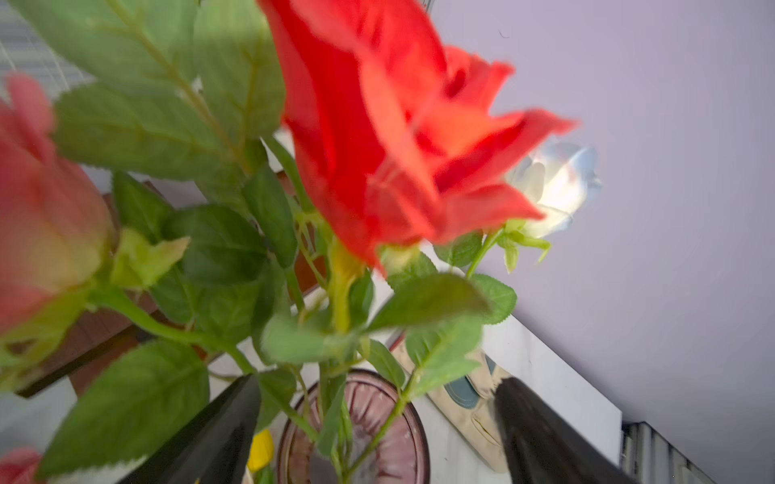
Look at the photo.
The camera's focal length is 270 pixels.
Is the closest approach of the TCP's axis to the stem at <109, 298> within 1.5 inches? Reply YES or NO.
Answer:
NO
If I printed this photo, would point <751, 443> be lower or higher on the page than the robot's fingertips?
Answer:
lower
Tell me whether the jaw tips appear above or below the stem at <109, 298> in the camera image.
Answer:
below
